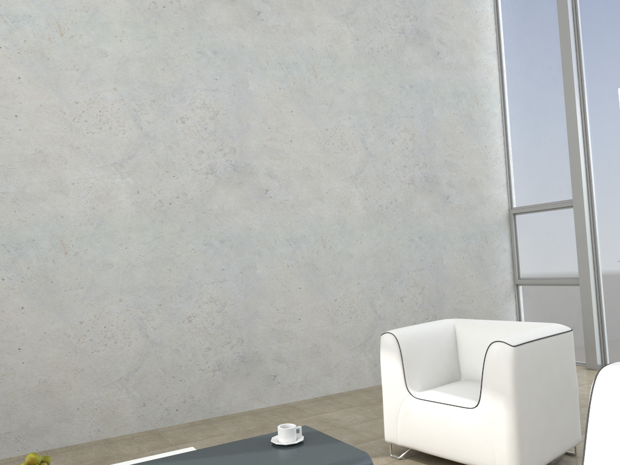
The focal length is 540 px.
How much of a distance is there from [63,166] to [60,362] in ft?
4.28

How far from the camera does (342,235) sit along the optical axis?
474cm

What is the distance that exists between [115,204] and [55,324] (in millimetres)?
886

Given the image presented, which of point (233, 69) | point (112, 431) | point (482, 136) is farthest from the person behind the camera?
point (482, 136)

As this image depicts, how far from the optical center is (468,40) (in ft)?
19.0

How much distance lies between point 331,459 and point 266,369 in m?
2.38

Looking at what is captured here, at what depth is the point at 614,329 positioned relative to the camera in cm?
497

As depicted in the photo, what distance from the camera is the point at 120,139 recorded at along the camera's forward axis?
382 centimetres

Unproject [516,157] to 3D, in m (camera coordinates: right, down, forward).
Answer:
(2.26, -0.82, 5.87)

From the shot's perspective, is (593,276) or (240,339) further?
(593,276)

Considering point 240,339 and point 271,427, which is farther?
point 240,339

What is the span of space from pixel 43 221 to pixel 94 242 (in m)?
0.34

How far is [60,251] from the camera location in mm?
3563

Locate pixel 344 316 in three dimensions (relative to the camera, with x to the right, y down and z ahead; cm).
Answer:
(30, 73, 468)

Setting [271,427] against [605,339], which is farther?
[605,339]

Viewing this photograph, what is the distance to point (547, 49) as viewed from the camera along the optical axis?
553 cm

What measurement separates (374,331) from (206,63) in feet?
8.83

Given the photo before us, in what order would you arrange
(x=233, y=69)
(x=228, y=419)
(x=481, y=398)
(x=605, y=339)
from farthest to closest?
(x=605, y=339) → (x=233, y=69) → (x=228, y=419) → (x=481, y=398)

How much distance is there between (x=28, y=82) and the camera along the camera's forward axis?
3.54m

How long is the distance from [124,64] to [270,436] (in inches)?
114

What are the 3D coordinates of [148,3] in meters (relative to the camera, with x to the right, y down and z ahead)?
(-1.21, -1.71, 4.01)

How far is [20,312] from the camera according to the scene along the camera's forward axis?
3.42 m

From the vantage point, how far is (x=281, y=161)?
4.48 metres
